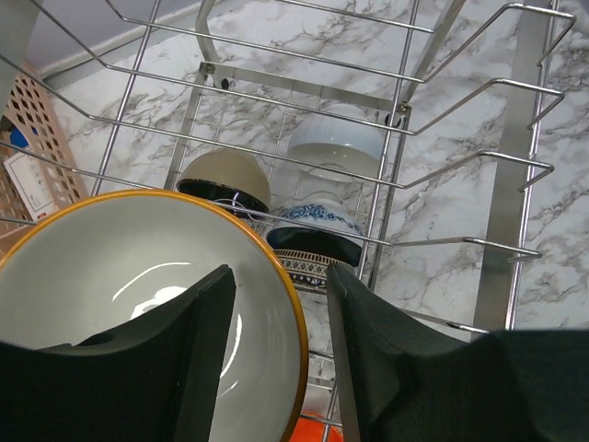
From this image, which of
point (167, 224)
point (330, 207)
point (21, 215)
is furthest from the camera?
point (21, 215)

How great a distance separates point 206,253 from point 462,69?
1.811ft

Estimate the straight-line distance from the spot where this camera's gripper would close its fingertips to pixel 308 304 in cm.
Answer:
36.0

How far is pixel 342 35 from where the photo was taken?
21.77 inches

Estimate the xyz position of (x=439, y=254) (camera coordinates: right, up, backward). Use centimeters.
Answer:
(19.9, -4.0, -50.6)

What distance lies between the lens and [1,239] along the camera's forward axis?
42.3 centimetres

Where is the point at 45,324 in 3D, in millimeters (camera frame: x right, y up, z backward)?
(-91, -36, -128)

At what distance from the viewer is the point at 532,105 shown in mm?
149

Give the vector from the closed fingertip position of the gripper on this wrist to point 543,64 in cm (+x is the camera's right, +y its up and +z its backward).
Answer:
(11.1, 8.6, -0.1)

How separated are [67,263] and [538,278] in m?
0.564

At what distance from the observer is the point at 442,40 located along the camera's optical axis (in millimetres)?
340

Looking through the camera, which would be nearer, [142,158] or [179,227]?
[179,227]

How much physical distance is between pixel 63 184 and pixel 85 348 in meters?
0.510

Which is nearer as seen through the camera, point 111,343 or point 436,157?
point 111,343

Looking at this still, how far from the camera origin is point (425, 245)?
50.8cm

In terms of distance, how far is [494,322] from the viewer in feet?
0.465

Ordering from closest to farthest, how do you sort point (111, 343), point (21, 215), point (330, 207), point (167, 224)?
point (111, 343)
point (167, 224)
point (330, 207)
point (21, 215)

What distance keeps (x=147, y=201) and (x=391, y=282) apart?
42.8 centimetres

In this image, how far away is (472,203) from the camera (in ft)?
1.692

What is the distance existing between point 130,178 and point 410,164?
1.342ft

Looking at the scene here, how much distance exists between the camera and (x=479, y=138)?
20.82 inches

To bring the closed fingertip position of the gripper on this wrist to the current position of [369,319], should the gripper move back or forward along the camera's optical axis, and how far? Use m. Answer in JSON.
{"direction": "back", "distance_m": 0.064}

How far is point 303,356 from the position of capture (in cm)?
11.8

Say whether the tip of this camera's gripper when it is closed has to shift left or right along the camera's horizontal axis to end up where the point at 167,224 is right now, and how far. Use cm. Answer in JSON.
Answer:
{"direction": "left", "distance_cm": 4.1}

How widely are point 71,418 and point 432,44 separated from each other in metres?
0.396

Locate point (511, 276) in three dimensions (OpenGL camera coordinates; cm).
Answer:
(8.3, -2.0, -13.9)

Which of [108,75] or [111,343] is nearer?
[111,343]
